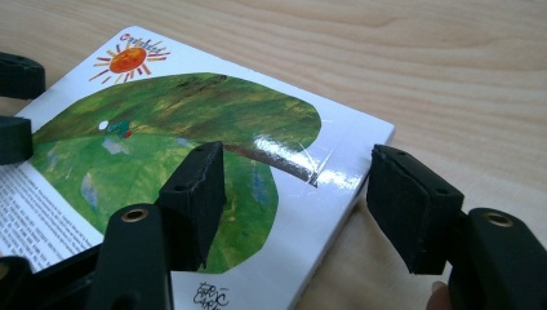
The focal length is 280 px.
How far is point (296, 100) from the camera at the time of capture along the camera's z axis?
4.59 inches

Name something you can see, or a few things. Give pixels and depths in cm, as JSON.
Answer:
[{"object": "book", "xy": [179, 122], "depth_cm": 12.1}]

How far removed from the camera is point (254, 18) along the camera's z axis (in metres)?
0.186

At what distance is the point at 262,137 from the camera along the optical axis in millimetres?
105

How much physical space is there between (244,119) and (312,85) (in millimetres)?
53

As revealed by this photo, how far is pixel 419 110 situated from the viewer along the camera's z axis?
13.2cm

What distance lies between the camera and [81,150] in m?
0.135

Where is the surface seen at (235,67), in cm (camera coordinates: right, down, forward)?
(-1.9, -4.4, 14.2)

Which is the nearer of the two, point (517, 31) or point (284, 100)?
point (284, 100)

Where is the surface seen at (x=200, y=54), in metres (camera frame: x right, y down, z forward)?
(-0.041, -0.056, 0.158)

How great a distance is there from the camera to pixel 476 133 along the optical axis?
0.399 ft

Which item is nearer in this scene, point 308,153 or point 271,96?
point 308,153

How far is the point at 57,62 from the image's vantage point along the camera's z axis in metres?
0.195

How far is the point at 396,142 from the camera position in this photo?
0.125m

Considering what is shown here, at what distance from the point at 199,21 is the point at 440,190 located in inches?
7.36

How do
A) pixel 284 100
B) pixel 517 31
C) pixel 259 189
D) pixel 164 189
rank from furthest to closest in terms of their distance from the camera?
pixel 517 31 → pixel 284 100 → pixel 259 189 → pixel 164 189

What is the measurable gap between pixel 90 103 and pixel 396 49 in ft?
0.558

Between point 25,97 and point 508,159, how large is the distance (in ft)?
0.812
